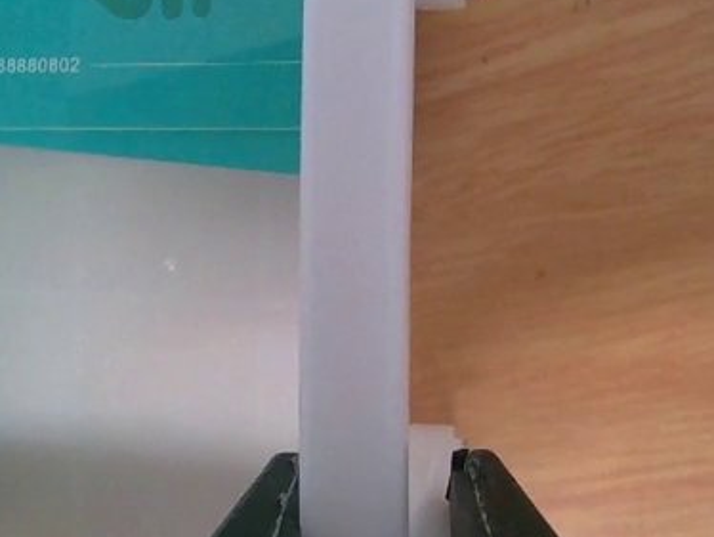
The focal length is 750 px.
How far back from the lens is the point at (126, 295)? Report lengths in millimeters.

The camera is 152 mm from the point at (126, 295).

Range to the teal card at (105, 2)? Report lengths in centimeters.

Estimated at 12.9 cm.

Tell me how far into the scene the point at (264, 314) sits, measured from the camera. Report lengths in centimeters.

About 14.6 cm.

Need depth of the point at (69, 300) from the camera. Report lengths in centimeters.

The camera is 15.4 cm from the point at (69, 300).

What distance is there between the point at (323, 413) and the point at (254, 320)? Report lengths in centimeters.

~7.6 cm

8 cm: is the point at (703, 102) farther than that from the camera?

Yes

